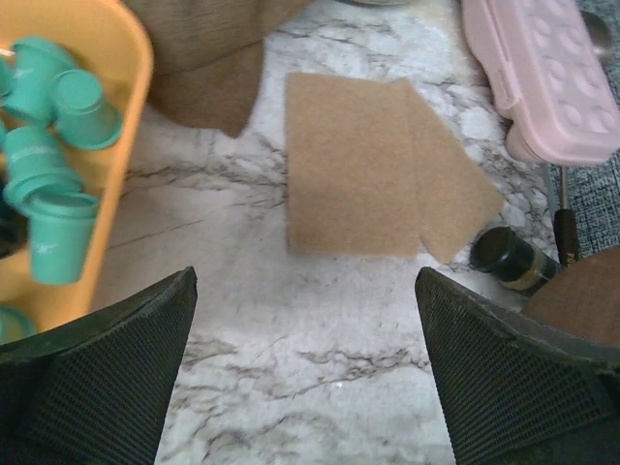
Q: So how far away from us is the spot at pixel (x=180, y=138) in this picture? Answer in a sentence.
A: The distance between the lens and the spot at pixel (x=180, y=138) is 265mm.
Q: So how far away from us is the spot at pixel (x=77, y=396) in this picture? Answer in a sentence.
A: The distance between the lens and the spot at pixel (x=77, y=396) is 72mm.
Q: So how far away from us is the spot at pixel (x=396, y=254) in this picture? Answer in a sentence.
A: The distance between the lens and the spot at pixel (x=396, y=254) is 280mm.
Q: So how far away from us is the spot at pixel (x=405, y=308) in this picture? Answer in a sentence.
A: The distance between the lens and the spot at pixel (x=405, y=308) is 284mm.
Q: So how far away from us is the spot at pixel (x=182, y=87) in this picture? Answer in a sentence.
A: The distance between the lens and the spot at pixel (x=182, y=87) is 249mm.
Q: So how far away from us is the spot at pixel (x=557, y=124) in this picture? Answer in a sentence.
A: The distance between the lens and the spot at pixel (x=557, y=124) is 320mm.
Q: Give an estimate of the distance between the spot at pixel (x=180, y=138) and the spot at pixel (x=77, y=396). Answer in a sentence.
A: Measured point to point, the spot at pixel (x=180, y=138) and the spot at pixel (x=77, y=396) are 221mm apart.
